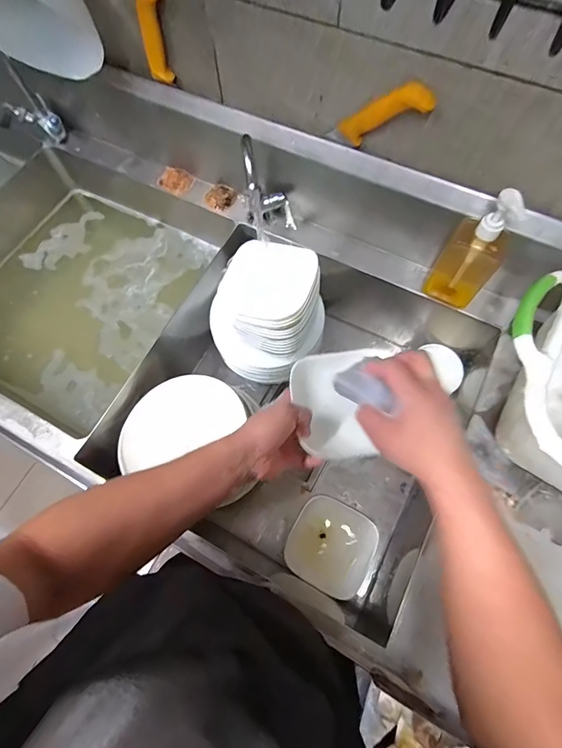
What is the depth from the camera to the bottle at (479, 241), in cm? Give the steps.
Opposite edges: (513, 188), (443, 302)
Real size across the line of sight ≈ 21.0 cm
Apparent size = sqrt((513 - 443)^2 + (302 - 188)^2) = 134 px
Focal length ≈ 380 px
Distance = focal length * real size / apparent size = 380 * 21.0 / 134 = 59.6 cm
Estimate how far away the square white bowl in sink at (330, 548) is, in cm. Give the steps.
Opposite edges: (291, 527), (368, 571)
Real size across the line of sight ≈ 16.6 cm
Apparent size = sqrt((368 - 291)^2 + (571 - 527)^2) = 89 px
Distance = focal length * real size / apparent size = 380 * 16.6 / 89 = 70.9 cm
